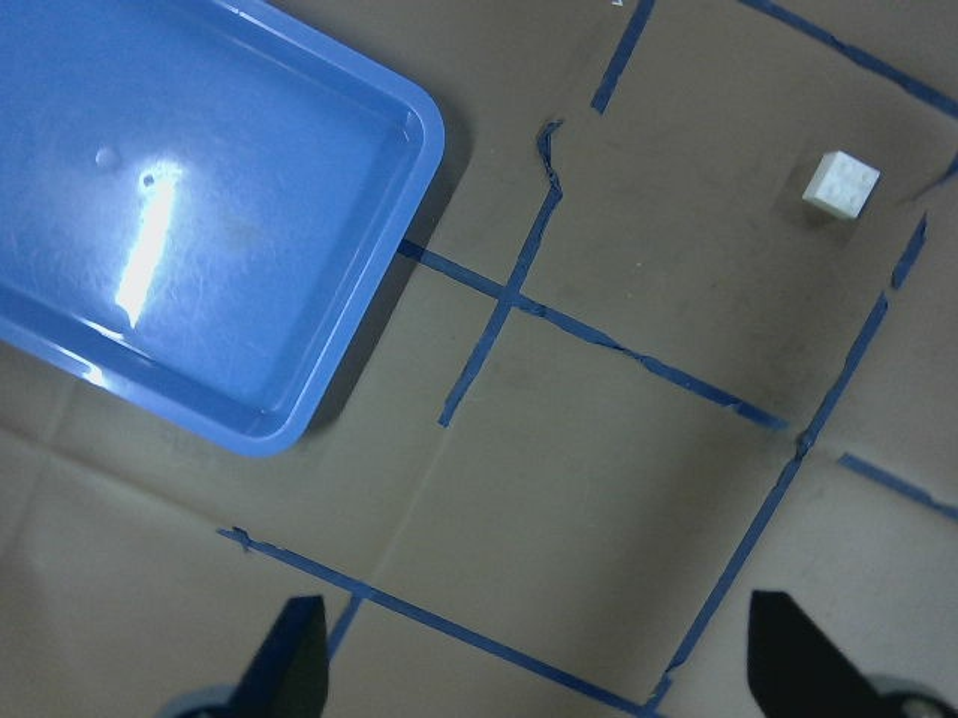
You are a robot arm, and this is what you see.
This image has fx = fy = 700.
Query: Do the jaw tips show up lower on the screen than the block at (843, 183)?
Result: Yes
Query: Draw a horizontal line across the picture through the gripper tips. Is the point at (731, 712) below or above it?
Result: Below
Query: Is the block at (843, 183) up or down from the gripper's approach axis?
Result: Up
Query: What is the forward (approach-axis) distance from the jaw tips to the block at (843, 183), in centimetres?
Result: 30.6 centimetres
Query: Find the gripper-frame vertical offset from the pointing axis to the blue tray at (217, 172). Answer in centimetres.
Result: Up: 14.7 centimetres
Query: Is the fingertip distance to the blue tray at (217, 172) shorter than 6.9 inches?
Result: No
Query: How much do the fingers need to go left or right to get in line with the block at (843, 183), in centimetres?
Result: Right: 22.0 centimetres
